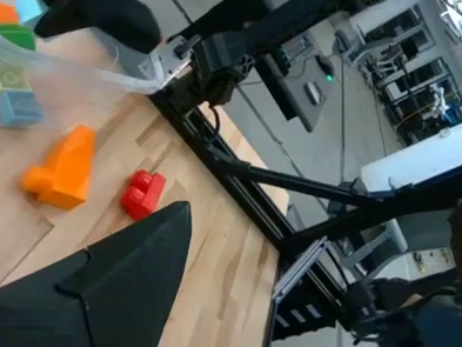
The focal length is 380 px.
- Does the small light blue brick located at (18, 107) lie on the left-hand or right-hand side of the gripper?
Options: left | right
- left
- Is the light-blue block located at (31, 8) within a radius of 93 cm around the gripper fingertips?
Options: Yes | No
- Yes
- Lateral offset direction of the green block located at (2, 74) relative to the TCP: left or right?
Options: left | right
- left
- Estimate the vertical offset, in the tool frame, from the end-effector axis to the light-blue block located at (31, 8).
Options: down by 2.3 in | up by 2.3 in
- up by 2.3 in
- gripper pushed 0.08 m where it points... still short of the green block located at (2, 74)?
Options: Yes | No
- Yes
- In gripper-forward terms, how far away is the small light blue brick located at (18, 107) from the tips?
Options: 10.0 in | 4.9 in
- 10.0 in
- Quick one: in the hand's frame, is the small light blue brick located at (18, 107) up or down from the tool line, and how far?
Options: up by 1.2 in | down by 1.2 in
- down by 1.2 in
